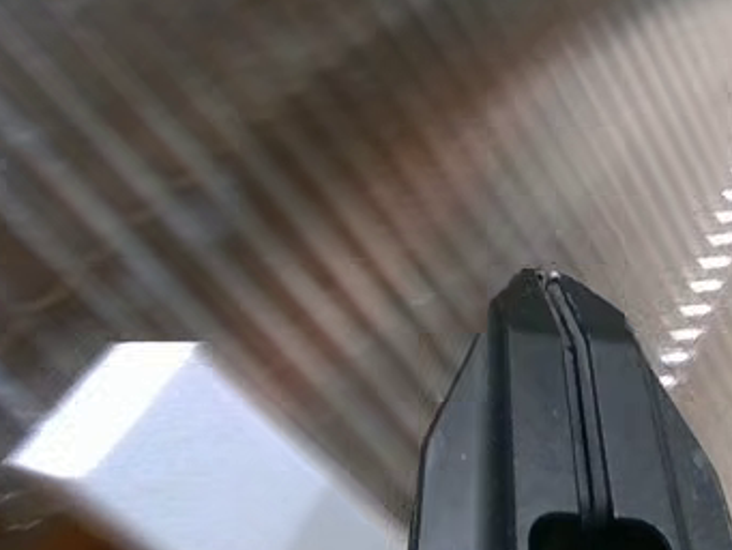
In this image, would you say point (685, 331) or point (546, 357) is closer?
point (546, 357)

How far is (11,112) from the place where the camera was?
9.7cm

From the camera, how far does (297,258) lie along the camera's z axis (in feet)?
0.405

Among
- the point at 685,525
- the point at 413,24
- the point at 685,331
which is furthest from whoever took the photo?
the point at 685,331

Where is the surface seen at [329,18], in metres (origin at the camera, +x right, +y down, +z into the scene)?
(-0.005, -0.040, 0.131)

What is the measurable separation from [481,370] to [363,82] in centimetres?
6.5

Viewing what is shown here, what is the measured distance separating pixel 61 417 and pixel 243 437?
0.019 metres

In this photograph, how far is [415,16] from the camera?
5.55 inches

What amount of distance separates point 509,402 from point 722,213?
0.498 ft

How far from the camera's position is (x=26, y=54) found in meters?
0.098

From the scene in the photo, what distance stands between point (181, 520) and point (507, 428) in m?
0.033

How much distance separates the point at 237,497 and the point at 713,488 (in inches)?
1.81

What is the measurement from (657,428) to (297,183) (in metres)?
0.066

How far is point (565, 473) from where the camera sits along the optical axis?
7.1 cm

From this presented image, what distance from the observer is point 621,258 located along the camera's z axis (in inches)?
6.94

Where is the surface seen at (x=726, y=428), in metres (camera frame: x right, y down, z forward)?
(0.089, 0.038, 0.200)

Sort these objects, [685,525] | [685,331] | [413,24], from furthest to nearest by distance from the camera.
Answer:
[685,331] → [413,24] → [685,525]

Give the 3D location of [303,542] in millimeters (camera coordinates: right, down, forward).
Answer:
(-6, 28, 91)

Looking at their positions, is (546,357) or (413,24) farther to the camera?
(413,24)

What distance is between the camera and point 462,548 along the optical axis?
0.220 ft

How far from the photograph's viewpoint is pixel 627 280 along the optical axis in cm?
17.7

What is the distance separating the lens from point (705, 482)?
2.75 inches
